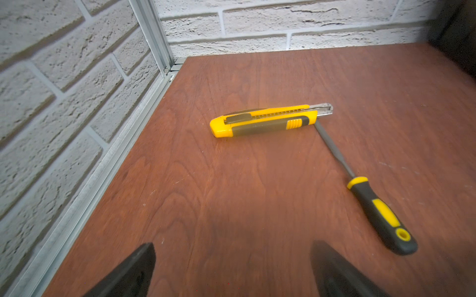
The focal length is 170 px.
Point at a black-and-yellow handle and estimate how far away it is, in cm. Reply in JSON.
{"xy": [399, 240], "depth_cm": 12.3}
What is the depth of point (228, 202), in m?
0.174
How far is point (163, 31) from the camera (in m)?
0.393
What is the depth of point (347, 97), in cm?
24.1
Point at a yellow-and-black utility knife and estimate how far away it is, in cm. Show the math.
Location: (248, 122)
Edge pixels: (210, 127), (332, 111)
Span in the image = √((332 − 210)² + (127 − 111)²) = 123 px
Real span ≈ 15.7 cm
Distance = focal length × real span / span in the image = 170 × 15.7 / 123 = 21.7 cm
